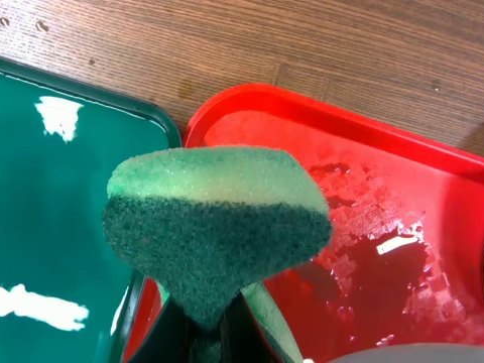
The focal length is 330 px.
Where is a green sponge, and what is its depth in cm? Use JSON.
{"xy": [215, 218], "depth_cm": 7.0}
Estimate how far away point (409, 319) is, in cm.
25.2
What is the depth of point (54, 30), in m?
0.20
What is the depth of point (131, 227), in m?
0.07
